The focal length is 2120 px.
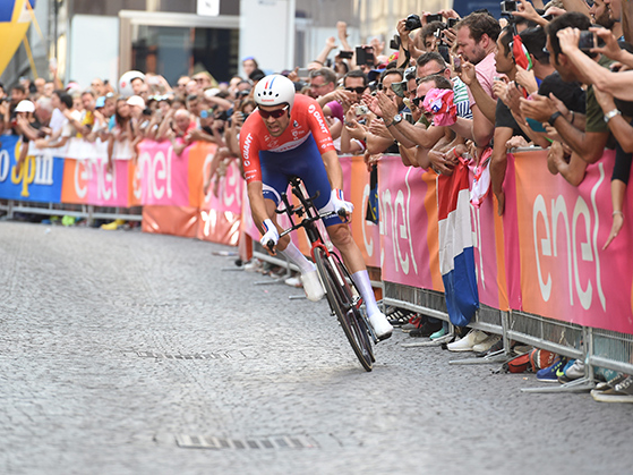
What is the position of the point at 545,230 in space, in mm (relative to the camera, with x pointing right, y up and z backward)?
(1510, 45, -14022)

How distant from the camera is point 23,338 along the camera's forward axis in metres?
17.2

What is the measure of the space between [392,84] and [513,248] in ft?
15.4

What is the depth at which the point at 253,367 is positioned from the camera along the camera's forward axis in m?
14.8

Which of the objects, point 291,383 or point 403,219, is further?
point 403,219

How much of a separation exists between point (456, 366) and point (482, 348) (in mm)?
930

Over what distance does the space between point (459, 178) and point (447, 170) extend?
0.79ft

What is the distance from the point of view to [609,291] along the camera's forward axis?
12389mm

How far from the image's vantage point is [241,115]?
27.6m

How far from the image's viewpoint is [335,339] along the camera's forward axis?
17609mm

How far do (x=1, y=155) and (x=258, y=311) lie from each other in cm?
2662

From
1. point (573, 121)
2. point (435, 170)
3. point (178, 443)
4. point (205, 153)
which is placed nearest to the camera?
point (178, 443)

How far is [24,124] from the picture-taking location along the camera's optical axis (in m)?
44.1

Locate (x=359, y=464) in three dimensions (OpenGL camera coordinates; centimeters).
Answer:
(19, -102, -961)

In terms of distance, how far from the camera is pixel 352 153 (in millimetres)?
22609

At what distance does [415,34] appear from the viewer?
2109cm

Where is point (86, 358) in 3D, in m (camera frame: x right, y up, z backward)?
(-1.68, -0.88, -15.49)

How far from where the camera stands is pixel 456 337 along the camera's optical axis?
1716 centimetres

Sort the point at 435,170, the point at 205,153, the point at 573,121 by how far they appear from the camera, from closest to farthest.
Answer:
the point at 573,121
the point at 435,170
the point at 205,153

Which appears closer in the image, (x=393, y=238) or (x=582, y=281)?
(x=582, y=281)

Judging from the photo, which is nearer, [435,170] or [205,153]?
[435,170]

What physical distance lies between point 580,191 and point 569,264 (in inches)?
24.0

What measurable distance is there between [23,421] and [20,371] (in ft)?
9.84
